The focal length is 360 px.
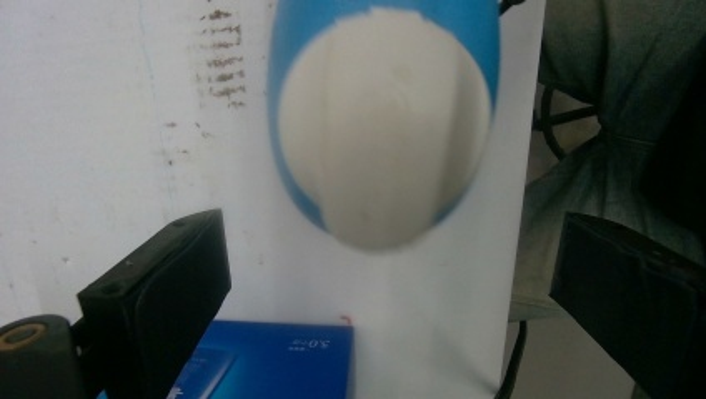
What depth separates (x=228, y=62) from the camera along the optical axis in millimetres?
280

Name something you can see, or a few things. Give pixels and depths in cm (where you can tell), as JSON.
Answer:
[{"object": "cap", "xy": [383, 135]}, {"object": "blue box", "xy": [275, 356], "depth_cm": 29.5}]

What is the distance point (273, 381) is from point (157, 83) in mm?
250

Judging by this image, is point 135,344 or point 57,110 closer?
point 135,344

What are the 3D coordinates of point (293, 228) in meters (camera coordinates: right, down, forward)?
(-0.052, 0.025, 0.313)

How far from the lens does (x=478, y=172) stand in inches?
11.41

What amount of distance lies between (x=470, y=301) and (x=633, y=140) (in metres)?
0.287

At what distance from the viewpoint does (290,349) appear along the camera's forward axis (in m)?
0.303

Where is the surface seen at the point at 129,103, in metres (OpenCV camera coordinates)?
(-0.184, -0.079, 0.294)

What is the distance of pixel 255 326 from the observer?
334 mm

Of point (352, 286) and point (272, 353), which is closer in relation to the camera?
point (272, 353)

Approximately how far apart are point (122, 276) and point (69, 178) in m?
0.327

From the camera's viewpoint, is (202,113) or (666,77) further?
(666,77)

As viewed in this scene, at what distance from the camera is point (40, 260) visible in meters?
0.339

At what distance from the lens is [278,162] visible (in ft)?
0.980

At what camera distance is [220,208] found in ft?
1.025

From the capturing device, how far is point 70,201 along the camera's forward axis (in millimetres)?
321

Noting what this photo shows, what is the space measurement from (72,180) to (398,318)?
0.315m
